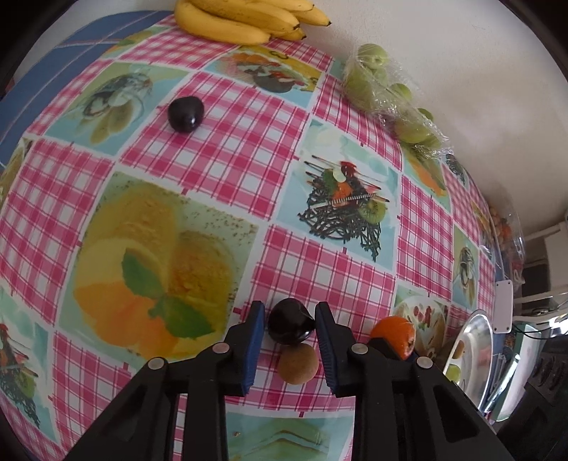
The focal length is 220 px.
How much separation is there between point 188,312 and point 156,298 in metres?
0.021

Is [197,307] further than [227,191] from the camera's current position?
No

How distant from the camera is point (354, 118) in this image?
20.9cm

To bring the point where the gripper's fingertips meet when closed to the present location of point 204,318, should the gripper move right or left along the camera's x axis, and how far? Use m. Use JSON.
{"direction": "left", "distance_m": 0.049}

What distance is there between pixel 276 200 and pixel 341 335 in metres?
0.102

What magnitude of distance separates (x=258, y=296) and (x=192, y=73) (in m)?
0.215

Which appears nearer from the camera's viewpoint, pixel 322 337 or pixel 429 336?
pixel 322 337

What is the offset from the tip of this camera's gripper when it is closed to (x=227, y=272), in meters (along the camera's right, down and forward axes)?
(-0.037, -0.021, -0.001)

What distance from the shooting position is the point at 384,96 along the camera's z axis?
0.178m

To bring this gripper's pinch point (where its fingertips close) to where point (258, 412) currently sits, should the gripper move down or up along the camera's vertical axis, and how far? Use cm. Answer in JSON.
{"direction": "down", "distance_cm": 7.3}

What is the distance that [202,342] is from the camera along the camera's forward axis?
0.376 feet

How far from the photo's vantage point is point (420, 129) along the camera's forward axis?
200 mm

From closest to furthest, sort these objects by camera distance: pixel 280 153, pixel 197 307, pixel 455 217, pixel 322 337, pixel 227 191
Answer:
pixel 322 337
pixel 197 307
pixel 227 191
pixel 280 153
pixel 455 217

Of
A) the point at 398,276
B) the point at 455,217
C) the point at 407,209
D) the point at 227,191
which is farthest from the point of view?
the point at 455,217

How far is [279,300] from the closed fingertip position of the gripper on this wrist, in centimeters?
1.0

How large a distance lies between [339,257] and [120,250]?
0.153 m

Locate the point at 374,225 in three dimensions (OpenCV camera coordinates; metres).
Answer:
(0.078, -0.022, 0.185)

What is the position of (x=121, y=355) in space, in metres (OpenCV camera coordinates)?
(-0.101, 0.064, 0.092)

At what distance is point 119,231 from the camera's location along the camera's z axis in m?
0.107

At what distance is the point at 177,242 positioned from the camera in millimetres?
121

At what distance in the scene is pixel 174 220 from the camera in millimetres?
123

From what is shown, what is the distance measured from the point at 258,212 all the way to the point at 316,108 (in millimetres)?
137

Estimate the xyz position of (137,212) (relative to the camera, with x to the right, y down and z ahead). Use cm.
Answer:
(-9.6, -2.4, 11.3)

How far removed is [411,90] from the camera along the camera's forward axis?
0.241 m

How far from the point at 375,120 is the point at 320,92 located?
79 millimetres

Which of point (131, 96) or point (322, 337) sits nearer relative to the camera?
point (322, 337)

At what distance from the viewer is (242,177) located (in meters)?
0.146
